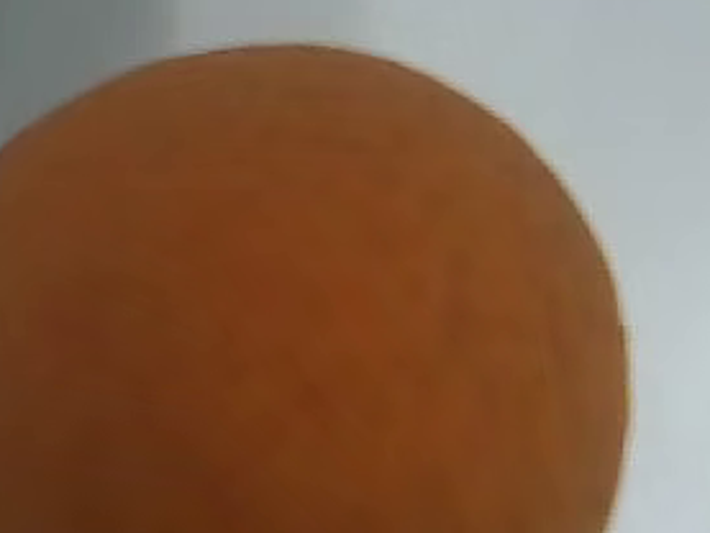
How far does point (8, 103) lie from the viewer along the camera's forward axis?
24.8 cm

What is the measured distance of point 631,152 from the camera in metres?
0.25

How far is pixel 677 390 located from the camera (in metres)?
0.26

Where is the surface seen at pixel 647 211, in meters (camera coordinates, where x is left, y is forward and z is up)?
(-0.054, 0.252, 0.010)

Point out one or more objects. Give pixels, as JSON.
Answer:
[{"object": "orange", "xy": [260, 447]}]

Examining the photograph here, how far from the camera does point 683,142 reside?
0.25 metres

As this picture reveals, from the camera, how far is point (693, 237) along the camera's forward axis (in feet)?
0.83

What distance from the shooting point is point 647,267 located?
0.832 feet

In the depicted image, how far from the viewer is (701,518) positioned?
0.863ft

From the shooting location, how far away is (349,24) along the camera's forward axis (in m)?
0.24

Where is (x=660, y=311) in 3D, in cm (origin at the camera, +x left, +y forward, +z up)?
(-5.7, 25.5, -0.9)
